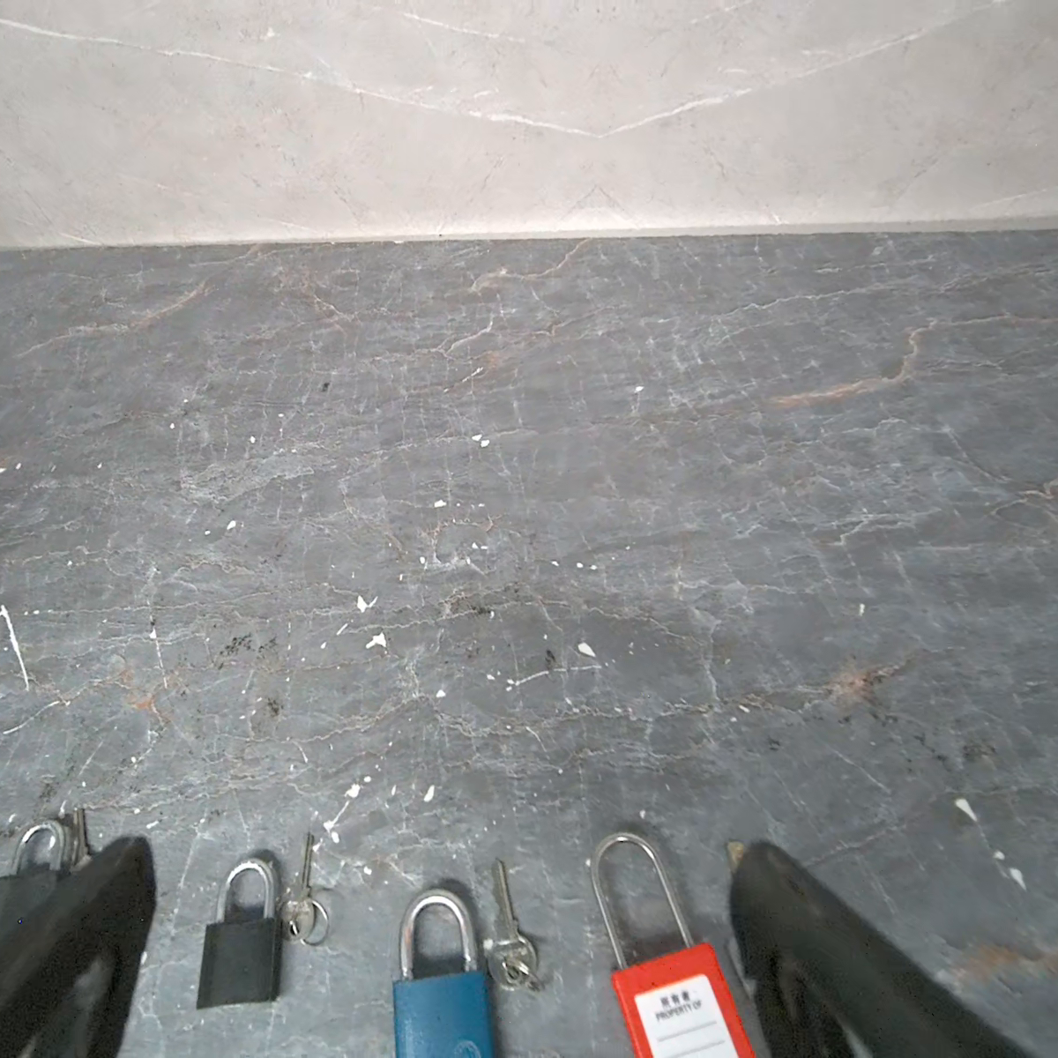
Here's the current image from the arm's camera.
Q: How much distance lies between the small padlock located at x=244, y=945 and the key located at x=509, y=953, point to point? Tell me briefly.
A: Around 4.3 inches, point to point.
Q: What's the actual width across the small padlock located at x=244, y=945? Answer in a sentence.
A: I'd estimate 1.3 inches.
